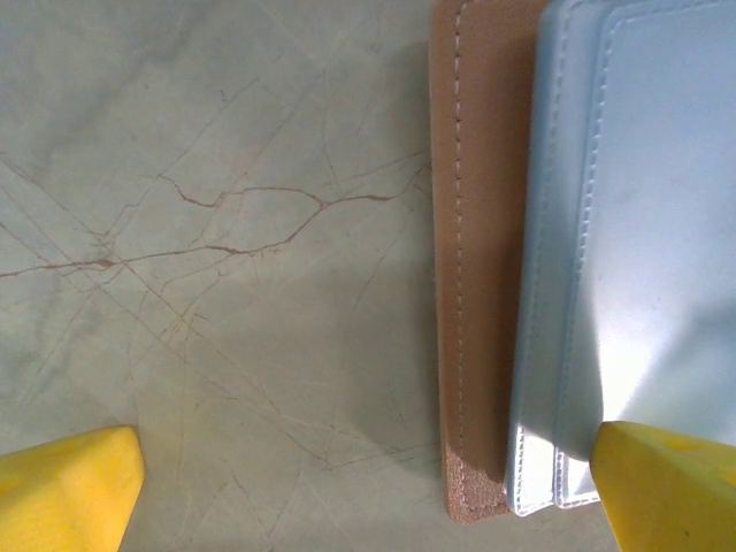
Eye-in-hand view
Prompt: Could you tell me how far apart the blue pocket at <644, 207> and the point at <529, 427> really are? A rough figure will do. Reply in plain English.
Response: From the blue pocket at <644, 207> to the point at <529, 427> it is 2 inches.

Prompt: What's the depth to the blue pocket at <644, 207>? A rough figure will do. Reply in plain English.
Response: The blue pocket at <644, 207> appears at a camera distance of 3 inches.

Prompt: depth from camera for the point at <592, 200>
A rough figure will do. Reply in plain English.
Response: The distance from the camera to the point at <592, 200> is 3 inches.

Prompt: Give me the depth of the point at <280, 207>. A rough figure will do. Reply in plain English.
Response: The distance from the camera to the point at <280, 207> is 3 inches.

Prompt: What depth would a depth sensor at the camera report for the point at <398, 73>? A rough figure will do. Reply in plain English.
Response: The z-distance from the camera to the point at <398, 73> is 3 inches.

Prompt: The point at <153, 292> and the point at <485, 516>: which one is nearer to the camera? Reply in plain English.
Response: The point at <153, 292> and the point at <485, 516> differ in depth, and the closer of them is the point at <153, 292>.

